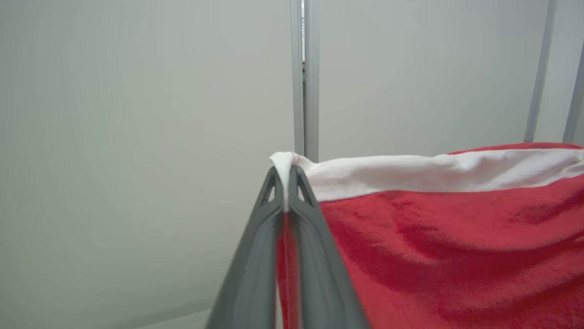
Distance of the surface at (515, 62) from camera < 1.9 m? yes
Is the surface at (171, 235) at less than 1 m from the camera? yes
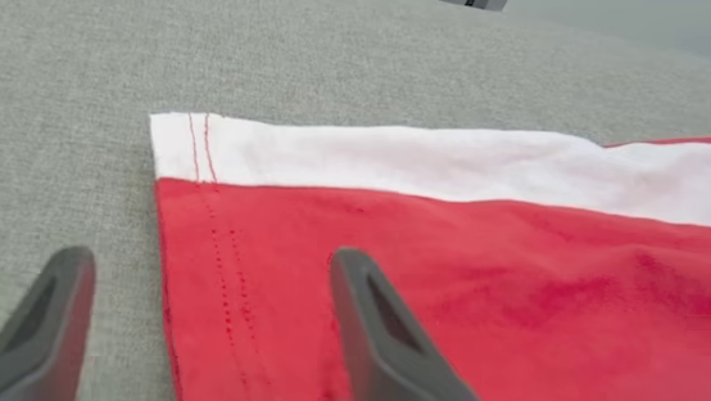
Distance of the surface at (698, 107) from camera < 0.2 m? no
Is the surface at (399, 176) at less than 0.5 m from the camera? yes
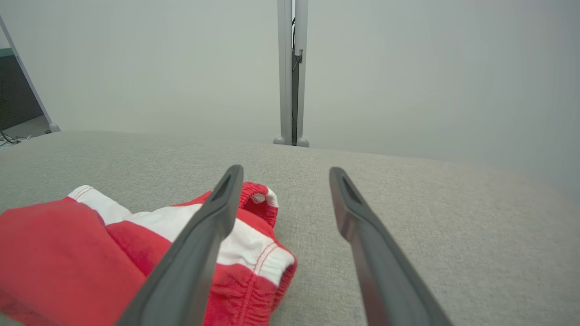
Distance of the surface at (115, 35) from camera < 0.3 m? no
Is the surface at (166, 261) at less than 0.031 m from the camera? no
